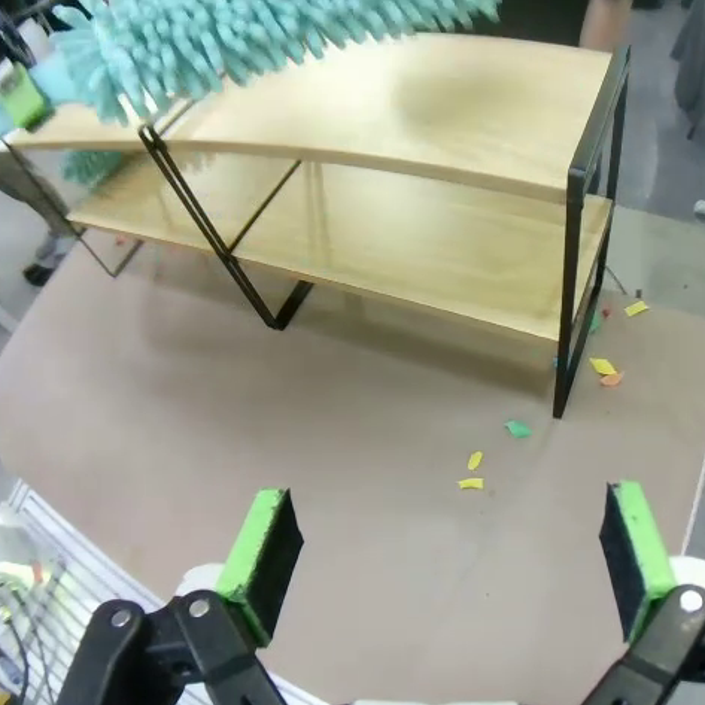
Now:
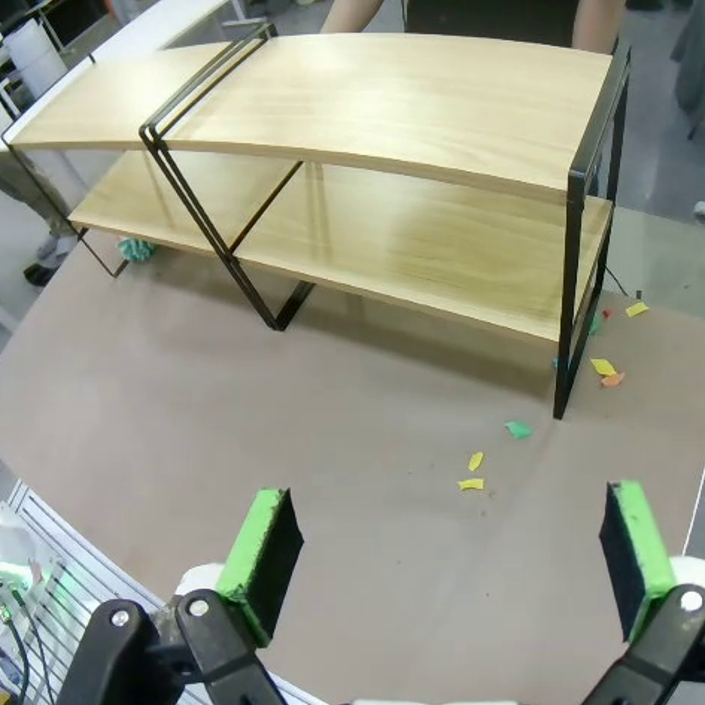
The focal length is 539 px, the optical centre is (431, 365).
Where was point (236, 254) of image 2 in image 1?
[235, 253]
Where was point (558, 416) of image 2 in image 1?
[557, 416]
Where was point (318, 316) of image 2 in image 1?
[317, 316]
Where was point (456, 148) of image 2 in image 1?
[456, 147]
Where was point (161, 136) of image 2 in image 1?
[160, 136]
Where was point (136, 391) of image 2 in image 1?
[135, 391]
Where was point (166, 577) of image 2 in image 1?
[166, 577]
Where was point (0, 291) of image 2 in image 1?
[0, 291]
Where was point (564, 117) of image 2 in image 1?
[563, 116]
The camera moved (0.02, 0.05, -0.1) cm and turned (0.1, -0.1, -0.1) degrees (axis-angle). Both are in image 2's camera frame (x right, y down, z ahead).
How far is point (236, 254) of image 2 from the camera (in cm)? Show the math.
Same point in image 1: (235, 253)
Lens distortion: too large to triangulate
Estimated depth: about 60.7 cm
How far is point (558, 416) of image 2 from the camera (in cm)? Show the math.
Same point in image 1: (557, 416)
Lens distortion: small
Without the rotation = (557, 416) rotated by (-0.1, 0.1, 0.1) degrees = (558, 417)
Shift in y = 417 - 416 = 1 px, too small to triangulate
Estimated depth: about 61.1 cm
